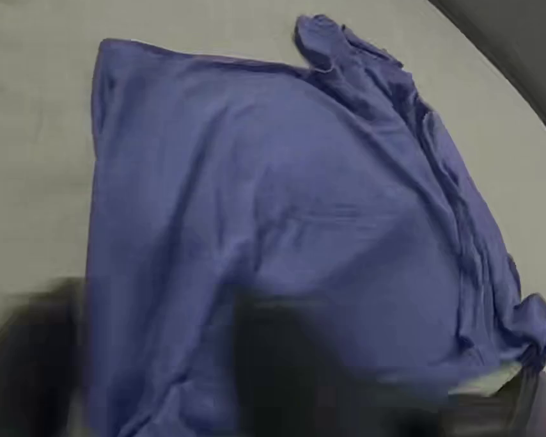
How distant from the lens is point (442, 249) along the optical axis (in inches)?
14.84

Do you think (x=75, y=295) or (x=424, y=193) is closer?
(x=75, y=295)

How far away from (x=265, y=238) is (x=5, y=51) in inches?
12.73

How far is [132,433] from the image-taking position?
0.621ft

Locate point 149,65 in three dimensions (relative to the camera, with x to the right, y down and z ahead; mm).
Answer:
(-127, -161, 345)

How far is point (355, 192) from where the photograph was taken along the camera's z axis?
36.8 centimetres

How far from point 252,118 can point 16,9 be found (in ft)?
1.072

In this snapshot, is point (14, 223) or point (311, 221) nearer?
point (14, 223)

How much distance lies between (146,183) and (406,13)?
919 millimetres

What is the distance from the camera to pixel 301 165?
1.166ft

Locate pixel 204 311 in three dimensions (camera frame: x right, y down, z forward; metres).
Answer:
(-0.042, 0.063, 0.239)

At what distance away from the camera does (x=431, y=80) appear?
637mm

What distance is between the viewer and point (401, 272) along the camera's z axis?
1.109 ft

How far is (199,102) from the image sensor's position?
34.4cm

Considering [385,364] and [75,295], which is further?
[385,364]

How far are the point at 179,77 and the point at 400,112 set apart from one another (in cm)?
30.7

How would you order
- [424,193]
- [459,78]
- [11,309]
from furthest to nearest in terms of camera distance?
1. [459,78]
2. [424,193]
3. [11,309]

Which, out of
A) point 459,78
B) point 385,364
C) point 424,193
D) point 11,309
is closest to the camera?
point 11,309

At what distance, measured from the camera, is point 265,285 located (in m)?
0.275

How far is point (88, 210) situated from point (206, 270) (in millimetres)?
96

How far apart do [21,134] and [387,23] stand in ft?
2.537

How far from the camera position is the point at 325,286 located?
11.65 inches

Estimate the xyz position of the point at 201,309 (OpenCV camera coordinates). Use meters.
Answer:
(-0.044, 0.062, 0.239)
